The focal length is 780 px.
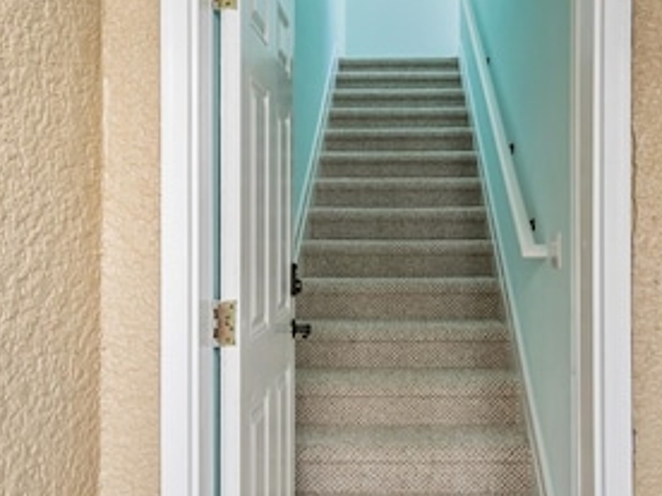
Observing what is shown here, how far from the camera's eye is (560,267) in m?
2.19

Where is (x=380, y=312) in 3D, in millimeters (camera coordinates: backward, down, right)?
(-3391, 281, 223)

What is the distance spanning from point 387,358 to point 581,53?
1.89 meters

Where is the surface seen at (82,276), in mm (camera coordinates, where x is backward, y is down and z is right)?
(-1315, 46, -404)

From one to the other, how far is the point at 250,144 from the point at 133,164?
0.38 m

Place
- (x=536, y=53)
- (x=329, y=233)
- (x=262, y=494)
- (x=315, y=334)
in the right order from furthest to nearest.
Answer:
1. (x=329, y=233)
2. (x=315, y=334)
3. (x=536, y=53)
4. (x=262, y=494)

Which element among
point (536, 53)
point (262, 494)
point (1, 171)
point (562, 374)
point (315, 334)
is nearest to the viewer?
point (1, 171)

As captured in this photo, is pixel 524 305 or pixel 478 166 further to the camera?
pixel 478 166

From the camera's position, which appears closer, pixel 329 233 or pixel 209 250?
pixel 209 250

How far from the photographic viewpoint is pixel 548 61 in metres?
2.44

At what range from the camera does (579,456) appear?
1.46m

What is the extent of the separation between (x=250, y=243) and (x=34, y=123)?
652 millimetres

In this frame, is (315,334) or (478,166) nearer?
(315,334)

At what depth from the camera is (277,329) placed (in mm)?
2006

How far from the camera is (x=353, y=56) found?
5.54 m

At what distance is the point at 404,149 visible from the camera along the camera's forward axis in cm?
449

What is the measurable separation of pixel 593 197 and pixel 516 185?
1595mm

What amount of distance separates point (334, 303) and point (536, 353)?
107cm

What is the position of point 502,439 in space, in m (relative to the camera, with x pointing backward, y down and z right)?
(-2.71, 0.67, 0.61)

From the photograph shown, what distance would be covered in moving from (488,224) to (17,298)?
2858 millimetres

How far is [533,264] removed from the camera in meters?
2.67

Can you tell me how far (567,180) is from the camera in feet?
6.94

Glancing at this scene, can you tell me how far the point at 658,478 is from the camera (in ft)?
4.36
